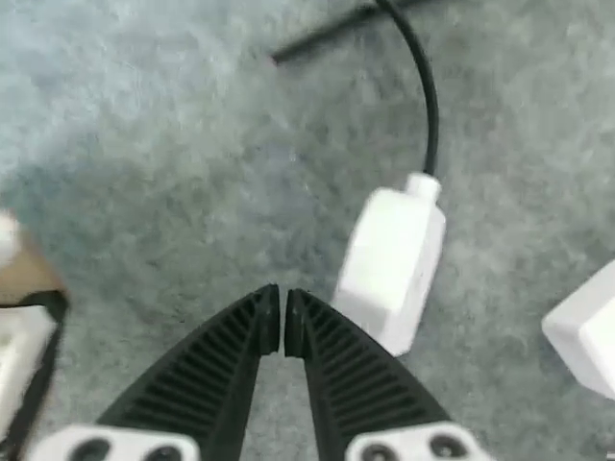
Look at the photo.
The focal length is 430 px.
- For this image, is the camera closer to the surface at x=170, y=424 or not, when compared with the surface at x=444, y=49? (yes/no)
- Yes.
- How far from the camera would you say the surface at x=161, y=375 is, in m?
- About 0.090 meters.
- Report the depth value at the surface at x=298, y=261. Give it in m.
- About 0.153 meters.
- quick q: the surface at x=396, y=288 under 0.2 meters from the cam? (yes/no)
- Yes.
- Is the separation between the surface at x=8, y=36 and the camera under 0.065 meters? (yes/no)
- No.
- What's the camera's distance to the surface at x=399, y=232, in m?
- About 0.133 meters.
